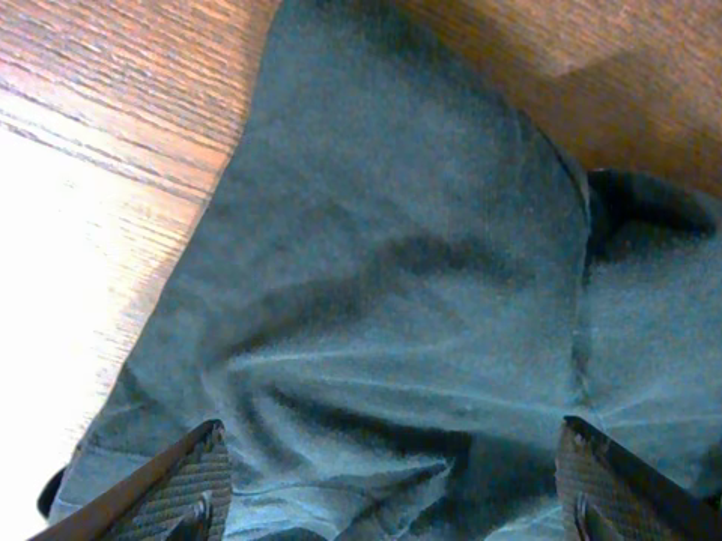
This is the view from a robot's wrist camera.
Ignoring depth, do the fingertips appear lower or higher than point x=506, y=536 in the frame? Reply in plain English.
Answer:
In the frame, the fingertips appear higher than point x=506, y=536.
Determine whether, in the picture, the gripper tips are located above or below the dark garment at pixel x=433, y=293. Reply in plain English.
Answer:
The gripper tips appear below the dark garment at pixel x=433, y=293 in the picture.
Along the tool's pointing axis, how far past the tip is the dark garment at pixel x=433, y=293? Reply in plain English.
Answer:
Measured along the approach axis, the fingertips are short of the dark garment at pixel x=433, y=293 by 6.2 centimetres.
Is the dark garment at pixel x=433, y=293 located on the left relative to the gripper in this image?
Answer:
no
